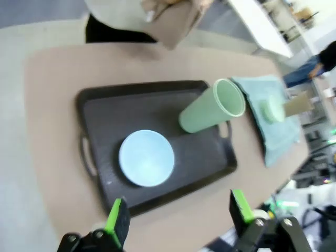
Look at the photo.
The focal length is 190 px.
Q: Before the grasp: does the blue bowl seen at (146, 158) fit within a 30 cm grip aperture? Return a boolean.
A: true
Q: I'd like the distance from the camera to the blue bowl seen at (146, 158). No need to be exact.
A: 40 cm or so.
